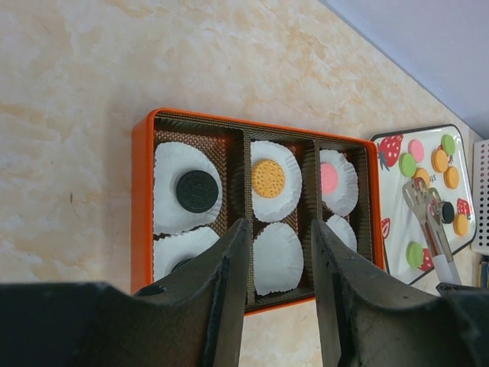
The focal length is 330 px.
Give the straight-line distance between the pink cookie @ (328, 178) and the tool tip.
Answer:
33.2 cm
